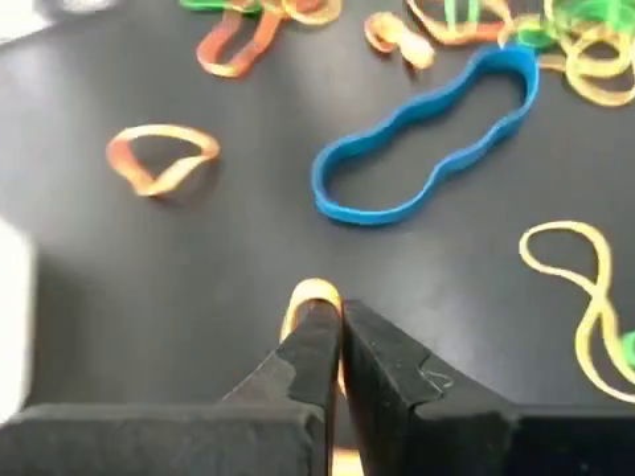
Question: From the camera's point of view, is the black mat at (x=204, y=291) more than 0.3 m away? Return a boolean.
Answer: False

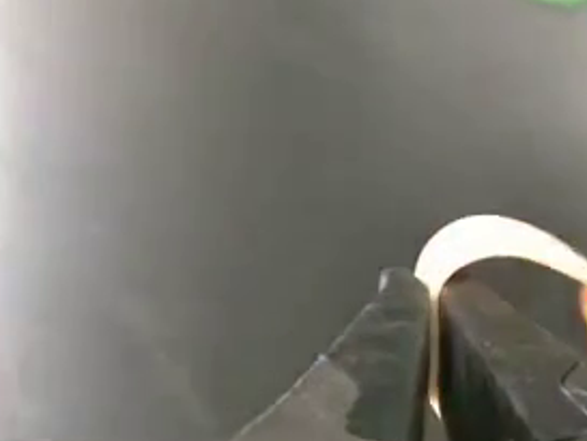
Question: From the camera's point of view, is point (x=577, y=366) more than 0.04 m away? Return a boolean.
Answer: True

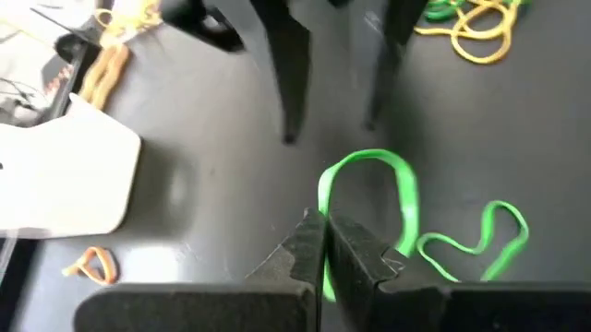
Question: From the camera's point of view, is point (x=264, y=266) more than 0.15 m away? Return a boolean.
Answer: False

